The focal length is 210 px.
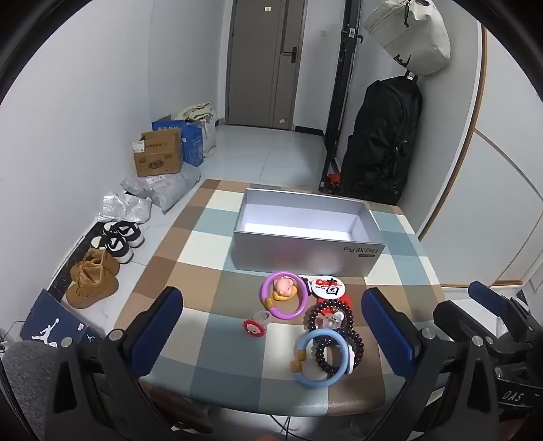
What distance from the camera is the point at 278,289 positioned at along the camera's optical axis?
0.222m

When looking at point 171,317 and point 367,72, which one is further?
point 367,72

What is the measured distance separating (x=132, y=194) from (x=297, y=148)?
4.828 feet

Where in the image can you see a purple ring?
(284, 295)

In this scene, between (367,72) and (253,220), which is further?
(367,72)

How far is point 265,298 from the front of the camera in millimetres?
213

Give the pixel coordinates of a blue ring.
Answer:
(322,360)

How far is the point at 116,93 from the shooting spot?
0.660m

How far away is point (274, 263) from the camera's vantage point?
247 mm

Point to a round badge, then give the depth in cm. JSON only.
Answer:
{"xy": [328, 284], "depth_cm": 24.2}

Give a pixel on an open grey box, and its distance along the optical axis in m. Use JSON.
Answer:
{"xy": [305, 231], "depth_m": 0.323}

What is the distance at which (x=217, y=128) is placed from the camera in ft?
7.190

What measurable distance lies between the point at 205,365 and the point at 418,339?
0.588 feet

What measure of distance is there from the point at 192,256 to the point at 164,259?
0.041m

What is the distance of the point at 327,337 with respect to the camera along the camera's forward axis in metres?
0.182

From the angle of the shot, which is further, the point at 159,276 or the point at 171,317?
the point at 159,276

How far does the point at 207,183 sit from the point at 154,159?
783mm

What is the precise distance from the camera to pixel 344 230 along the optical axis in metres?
0.328

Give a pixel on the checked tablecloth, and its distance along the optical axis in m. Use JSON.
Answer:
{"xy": [210, 244], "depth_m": 0.284}

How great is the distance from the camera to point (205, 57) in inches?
55.76

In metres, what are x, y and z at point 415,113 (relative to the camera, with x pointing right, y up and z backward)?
(0.387, 0.317, -0.393)

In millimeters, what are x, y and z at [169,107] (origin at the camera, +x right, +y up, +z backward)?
(-745, 909, -1207)
